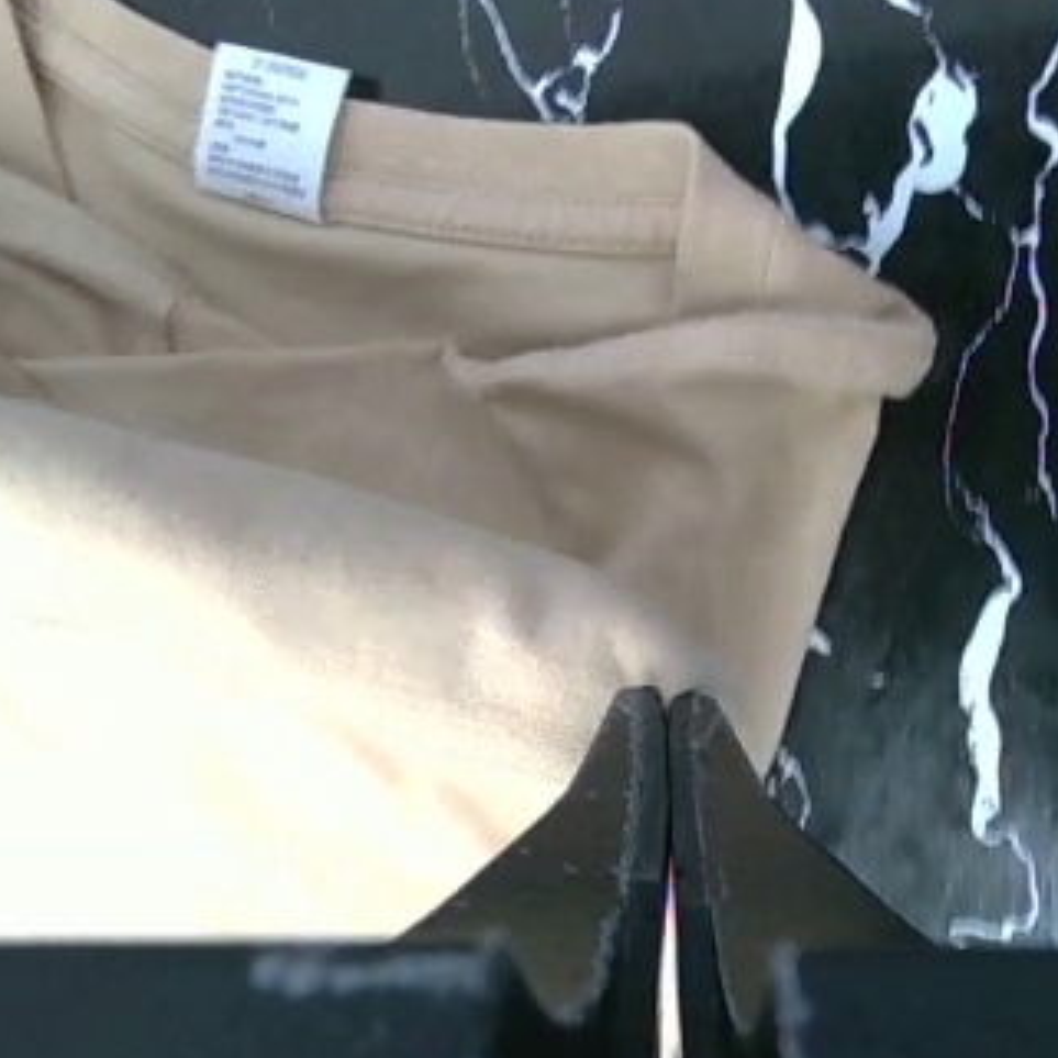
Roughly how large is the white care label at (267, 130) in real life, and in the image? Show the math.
Real span ≈ 3.0 cm
Endpoints: (251, 203), (283, 59)
Span in pixels = sqrt((283 - 251)^2 + (203 - 59)^2) = 148 px
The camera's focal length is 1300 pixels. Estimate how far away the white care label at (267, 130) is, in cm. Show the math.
Distance = focal length * real span / span in pixels = 1300 * 3.0 / 148 = 26.4 cm
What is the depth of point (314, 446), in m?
0.254
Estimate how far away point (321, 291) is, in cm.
25.6
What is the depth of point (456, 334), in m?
0.248
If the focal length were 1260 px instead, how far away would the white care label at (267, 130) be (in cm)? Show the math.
Distance = focal length * real span / span in pixels = 1260 * 3.0 / 148 = 25.5 cm
